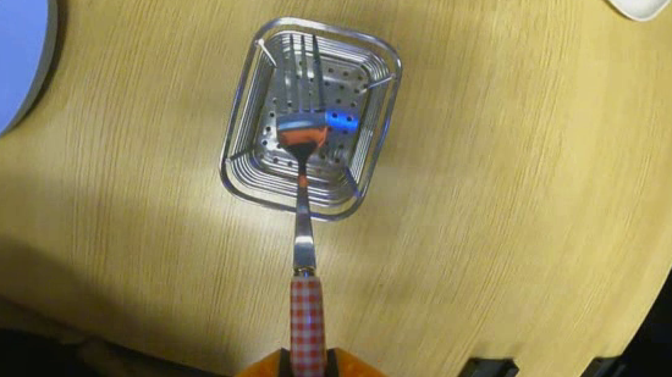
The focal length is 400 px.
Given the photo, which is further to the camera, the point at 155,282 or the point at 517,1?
the point at 155,282

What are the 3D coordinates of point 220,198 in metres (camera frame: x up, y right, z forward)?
(-0.008, -0.087, 0.294)

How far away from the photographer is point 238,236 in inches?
11.85

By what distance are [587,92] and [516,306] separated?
8.63 inches

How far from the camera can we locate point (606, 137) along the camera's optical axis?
11.17 inches

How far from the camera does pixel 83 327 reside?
32.4 centimetres

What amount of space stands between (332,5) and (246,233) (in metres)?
0.21

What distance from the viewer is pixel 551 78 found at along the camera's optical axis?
0.27 metres

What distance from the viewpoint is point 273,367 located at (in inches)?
4.96

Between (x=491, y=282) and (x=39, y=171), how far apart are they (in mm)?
412

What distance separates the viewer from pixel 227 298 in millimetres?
313

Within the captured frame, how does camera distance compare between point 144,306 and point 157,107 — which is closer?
point 157,107

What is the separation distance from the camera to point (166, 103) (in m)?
0.28

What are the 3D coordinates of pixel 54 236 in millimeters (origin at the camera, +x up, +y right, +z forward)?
(-50, -259, 302)

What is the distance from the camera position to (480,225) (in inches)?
11.80

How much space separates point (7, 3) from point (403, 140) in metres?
0.40
